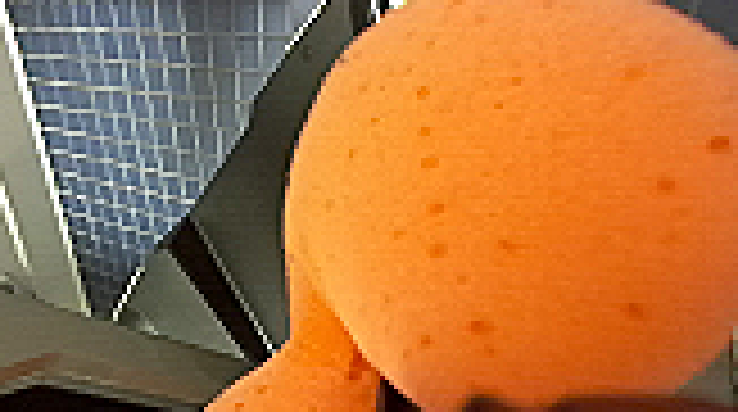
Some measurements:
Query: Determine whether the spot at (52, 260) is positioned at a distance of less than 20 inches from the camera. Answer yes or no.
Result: No
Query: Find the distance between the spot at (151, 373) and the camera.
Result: 23.6 centimetres
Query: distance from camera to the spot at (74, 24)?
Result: 73.9 centimetres
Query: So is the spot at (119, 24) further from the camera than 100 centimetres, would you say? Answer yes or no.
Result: No
